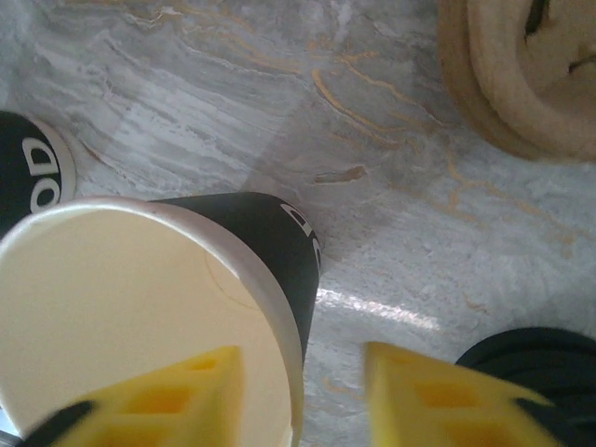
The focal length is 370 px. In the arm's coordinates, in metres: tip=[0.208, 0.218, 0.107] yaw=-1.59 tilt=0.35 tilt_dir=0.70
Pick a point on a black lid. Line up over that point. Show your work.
Black lid: pixel (531, 354)
Where the gripper would land: (303, 361)
Gap right in the picture ≈ 0.082 m
Gap up in the picture ≈ -0.032 m
Picture right, in the arm's axes = (cos(yaw), sin(yaw)) = (cos(-1.59), sin(-1.59)) = (-0.019, -1.000)
Picture up, in the arm's axes = (-sin(yaw), cos(yaw)) = (1.000, -0.019)
Move = gap right × picture right + gap up × picture up = 0.082 × (-0.019, -1.000) + (-0.032) × (1.000, -0.019) = (-0.034, -0.081) m
Goal = tip + move = (0.208, 0.218) + (-0.034, -0.081) = (0.174, 0.137) m
Length of the move = √((-0.034)² + (-0.081)²) = 0.088 m
Already lined up (within 0.02 m)? 0.088 ≥ 0.02, so no
